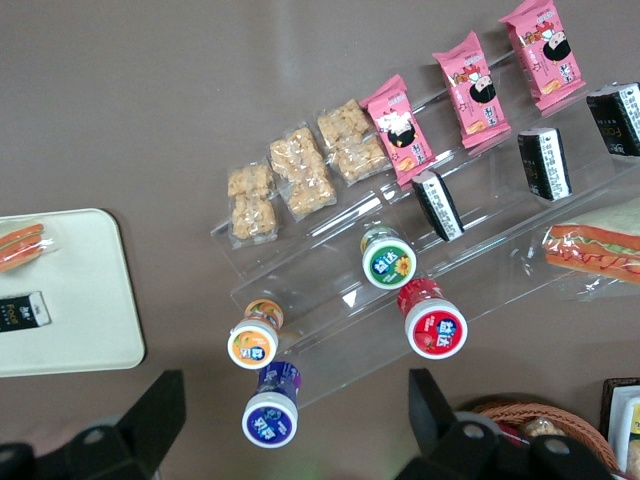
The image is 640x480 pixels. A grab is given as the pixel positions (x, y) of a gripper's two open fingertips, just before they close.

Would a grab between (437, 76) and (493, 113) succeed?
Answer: No

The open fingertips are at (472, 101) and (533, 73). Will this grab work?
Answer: No

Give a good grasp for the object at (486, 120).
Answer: [[436, 118], [497, 78]]

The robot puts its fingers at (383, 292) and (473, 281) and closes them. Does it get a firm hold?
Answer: No

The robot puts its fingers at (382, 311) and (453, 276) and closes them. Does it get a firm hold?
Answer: No

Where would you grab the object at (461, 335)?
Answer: [[395, 335], [465, 301]]

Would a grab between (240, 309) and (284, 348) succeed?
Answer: Yes

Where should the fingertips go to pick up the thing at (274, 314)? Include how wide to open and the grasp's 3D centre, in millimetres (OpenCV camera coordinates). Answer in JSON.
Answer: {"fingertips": [[226, 321], [286, 348]], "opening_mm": 77, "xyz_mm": [-80, 111, 454]}

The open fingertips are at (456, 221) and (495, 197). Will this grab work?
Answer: No

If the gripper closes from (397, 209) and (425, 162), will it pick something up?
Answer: No

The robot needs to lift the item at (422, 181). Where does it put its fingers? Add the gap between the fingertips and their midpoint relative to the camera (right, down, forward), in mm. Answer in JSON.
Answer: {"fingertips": [[414, 214], [455, 194]], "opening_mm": 51, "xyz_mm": [127, -42, 443]}

